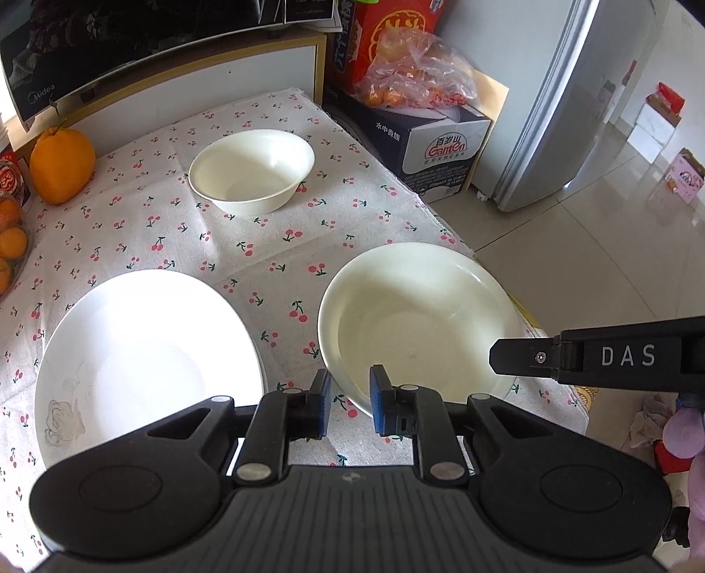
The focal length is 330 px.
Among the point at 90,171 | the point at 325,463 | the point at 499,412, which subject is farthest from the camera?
the point at 90,171

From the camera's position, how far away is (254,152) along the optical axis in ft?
0.994

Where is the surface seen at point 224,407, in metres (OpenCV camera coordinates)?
(-0.036, 0.031, 0.087)

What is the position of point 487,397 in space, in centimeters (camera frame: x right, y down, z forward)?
(4.4, 3.1, 9.5)

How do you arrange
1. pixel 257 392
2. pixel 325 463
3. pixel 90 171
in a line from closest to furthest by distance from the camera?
pixel 257 392 → pixel 325 463 → pixel 90 171

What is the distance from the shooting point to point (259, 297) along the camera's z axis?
247 millimetres

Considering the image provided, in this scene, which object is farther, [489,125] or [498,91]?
[489,125]

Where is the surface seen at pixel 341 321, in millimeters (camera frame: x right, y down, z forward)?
(-4, 12, 181)

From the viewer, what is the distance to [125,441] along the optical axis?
6.0cm

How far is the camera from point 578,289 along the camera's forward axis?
0.710 metres

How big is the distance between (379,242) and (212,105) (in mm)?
359

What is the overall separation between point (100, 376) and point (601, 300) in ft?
3.322

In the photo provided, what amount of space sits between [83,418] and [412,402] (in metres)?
0.221

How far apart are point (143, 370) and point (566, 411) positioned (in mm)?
323

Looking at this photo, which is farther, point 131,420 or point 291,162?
point 291,162

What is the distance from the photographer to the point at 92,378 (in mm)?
178

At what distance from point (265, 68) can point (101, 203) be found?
0.317 meters

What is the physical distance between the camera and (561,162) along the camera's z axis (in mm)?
705

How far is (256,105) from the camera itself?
402 mm

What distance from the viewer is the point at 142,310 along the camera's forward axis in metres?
0.199

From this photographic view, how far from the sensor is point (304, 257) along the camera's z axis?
10.63 inches

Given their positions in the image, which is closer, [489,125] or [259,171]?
[259,171]

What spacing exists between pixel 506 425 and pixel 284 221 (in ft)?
0.845
